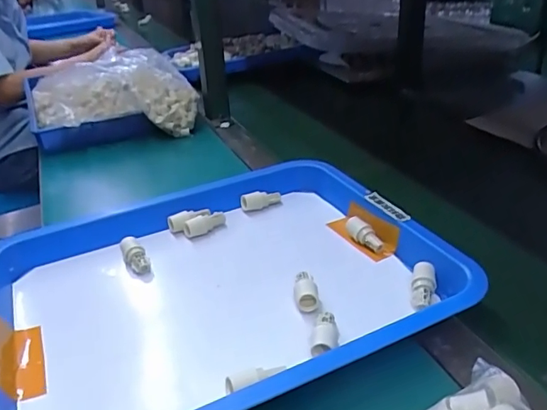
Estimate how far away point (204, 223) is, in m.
0.59
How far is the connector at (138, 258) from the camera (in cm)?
55.1
